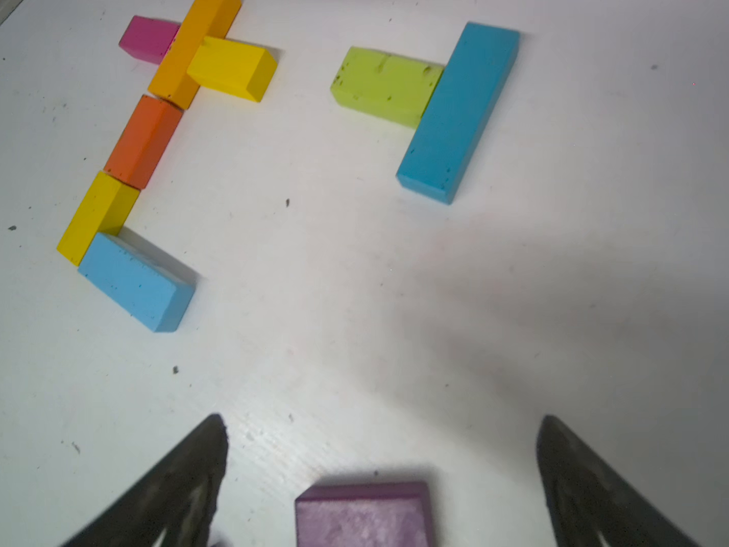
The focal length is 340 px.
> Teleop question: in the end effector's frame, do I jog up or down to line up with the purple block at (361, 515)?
Down.
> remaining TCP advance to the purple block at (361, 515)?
18 millimetres.
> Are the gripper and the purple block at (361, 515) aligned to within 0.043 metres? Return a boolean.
False
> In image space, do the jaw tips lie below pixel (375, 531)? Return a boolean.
False.
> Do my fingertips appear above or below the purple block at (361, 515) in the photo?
Above.
